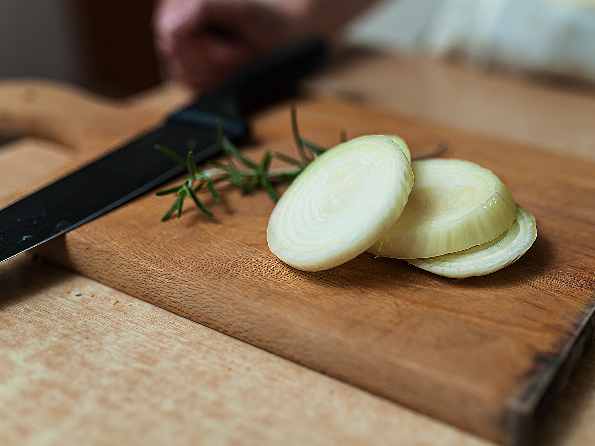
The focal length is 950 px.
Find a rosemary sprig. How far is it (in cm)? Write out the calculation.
Position in the image: (248, 169)
Opposite edges: (157, 192), (443, 141)
Size in pixels = sqrt((443 - 157)^2 + (192 - 141)^2) = 291 px
Actual size: about 14.4 cm
Depth = focal length * actual size / size in pixels = 950 * 14.4 / 291 = 47.0 cm
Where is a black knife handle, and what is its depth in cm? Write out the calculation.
Position in the image: (253, 89)
Opposite edges: (171, 124), (326, 43)
Size in pixels = sqrt((326 - 171)^2 + (124 - 43)^2) = 175 px
Actual size: about 10.9 cm
Depth = focal length * actual size / size in pixels = 950 * 10.9 / 175 = 59.2 cm
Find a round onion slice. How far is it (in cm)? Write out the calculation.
Position in the image: (340, 204)
Opposite edges: (278, 256), (402, 152)
Size in pixels = sqrt((402 - 278)^2 + (256 - 152)^2) = 162 px
Actual size: about 6.9 cm
Depth = focal length * actual size / size in pixels = 950 * 6.9 / 162 = 40.5 cm
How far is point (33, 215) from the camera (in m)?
0.43
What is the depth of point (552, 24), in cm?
67.6
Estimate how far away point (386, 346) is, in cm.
37.1
